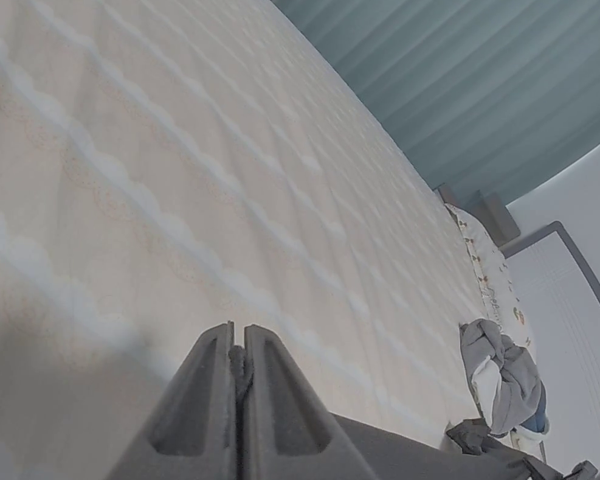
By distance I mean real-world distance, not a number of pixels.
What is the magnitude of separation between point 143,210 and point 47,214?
0.198 ft

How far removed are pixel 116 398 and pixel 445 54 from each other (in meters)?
1.609

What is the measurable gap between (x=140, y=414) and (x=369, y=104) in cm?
155.3

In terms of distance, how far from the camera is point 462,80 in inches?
51.52

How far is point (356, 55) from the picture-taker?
4.184ft

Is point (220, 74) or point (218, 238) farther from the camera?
point (220, 74)

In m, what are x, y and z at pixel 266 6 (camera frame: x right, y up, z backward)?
(-0.073, 0.663, -0.744)

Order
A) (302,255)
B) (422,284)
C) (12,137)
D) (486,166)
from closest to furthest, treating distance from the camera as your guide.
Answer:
(12,137) < (302,255) < (422,284) < (486,166)

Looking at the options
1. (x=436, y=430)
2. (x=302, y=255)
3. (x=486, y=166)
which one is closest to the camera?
(x=302, y=255)

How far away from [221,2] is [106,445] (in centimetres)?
64.7

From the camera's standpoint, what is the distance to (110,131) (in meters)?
0.175

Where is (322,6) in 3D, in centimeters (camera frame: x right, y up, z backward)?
(13.7, 98.5, -113.2)

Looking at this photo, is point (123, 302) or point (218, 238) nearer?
point (123, 302)

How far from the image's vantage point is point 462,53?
122.1 centimetres

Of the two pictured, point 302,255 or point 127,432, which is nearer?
point 127,432

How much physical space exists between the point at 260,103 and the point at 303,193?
0.134 m

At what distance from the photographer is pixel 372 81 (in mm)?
1356

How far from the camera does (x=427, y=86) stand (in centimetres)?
134.9

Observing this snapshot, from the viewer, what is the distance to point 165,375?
151 mm

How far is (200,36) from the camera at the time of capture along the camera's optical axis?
337mm

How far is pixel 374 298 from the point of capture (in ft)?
1.265

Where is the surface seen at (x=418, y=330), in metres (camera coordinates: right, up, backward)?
(0.173, -0.133, -0.460)

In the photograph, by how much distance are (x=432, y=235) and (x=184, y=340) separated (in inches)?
31.64
